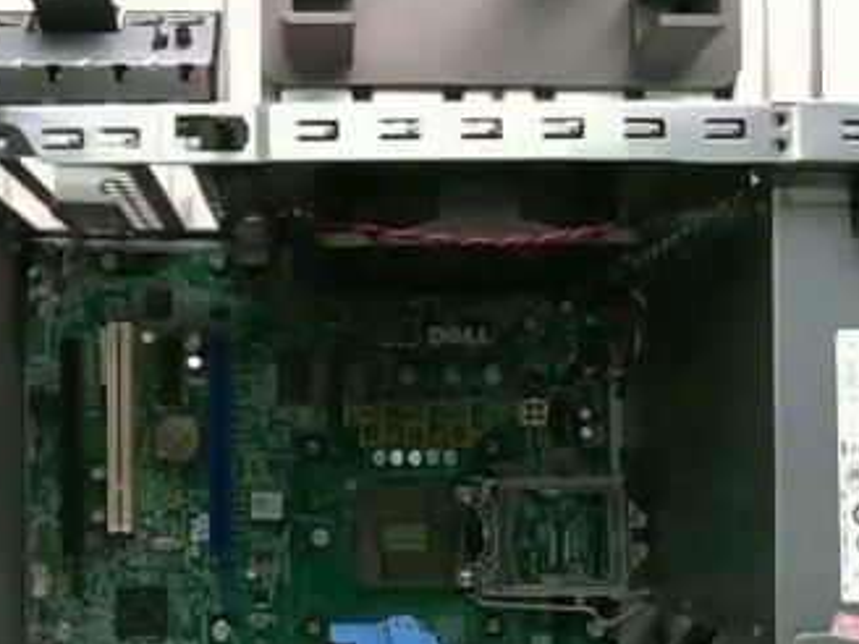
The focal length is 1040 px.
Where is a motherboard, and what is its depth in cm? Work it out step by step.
Position in the image: (278, 448)
Edges: (30, 531), (629, 531)
Size in the image = 629 - 30 = 599 px
Physical size: about 24.3 cm
Depth = focal length * physical size / size in the image = 1040 * 24.3 / 599 = 42.2 cm
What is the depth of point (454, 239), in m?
0.283
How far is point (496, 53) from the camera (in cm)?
44.6
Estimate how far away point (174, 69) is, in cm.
31.5
